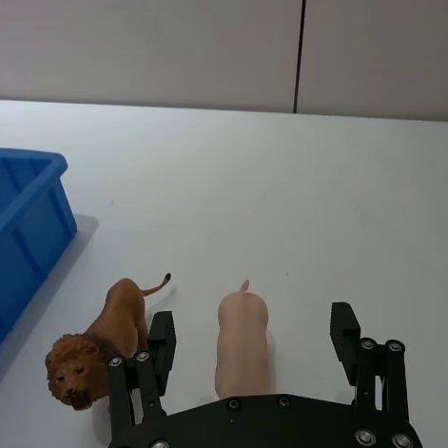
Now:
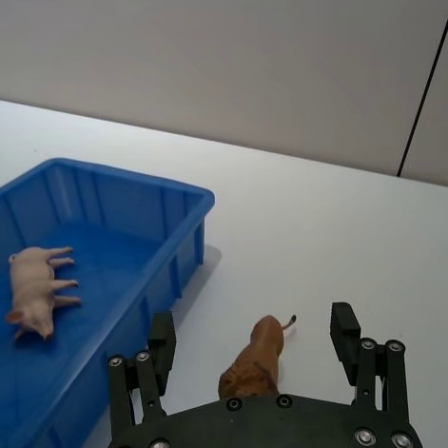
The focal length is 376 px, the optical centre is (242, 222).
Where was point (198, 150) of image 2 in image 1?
[76, 115]
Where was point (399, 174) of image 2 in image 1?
[294, 111]
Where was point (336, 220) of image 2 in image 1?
[225, 166]
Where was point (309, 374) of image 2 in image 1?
[190, 332]
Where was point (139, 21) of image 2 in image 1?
out of view
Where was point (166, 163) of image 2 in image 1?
[39, 134]
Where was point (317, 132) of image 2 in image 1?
[202, 77]
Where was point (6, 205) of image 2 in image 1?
out of view
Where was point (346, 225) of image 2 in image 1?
[236, 170]
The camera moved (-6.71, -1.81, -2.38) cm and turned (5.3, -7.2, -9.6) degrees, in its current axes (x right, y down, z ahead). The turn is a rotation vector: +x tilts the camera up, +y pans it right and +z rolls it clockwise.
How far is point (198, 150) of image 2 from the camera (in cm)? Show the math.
In image 1: (76, 115)
Lens distortion: small
With the camera's turn undone = (76, 115) rotated by (-5.3, 7.2, 9.6) degrees = (148, 135)
Disparity in x = 148 - 198 = -50 px
Pixels from centre = 148 - 242 = -94 px
Depth = (focal length * move right - pixels from centre * move ahead) / disparity = (376 * (-6.71) - (-94) * (-2.38)) / (-50) = (-2522.96 - 223.72) / (-50) = -2746.68 / (-50) = 54.9 cm
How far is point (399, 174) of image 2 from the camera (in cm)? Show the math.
In image 1: (294, 111)
Lens distortion: small
With the camera's turn undone = (294, 111) rotated by (-5.3, 7.2, 9.6) degrees = (357, 159)
Disparity in x = 357 - 399 = -42 px
Pixels from centre = 357 - 242 = 115 px
Depth = (focal length * move right - pixels from centre * move ahead) / disparity = (376 * (-6.71) - 115 * (-2.38)) / (-42) = (-2522.96 - (-273.7)) / (-42) = -2249.26 / (-42) = 53.6 cm
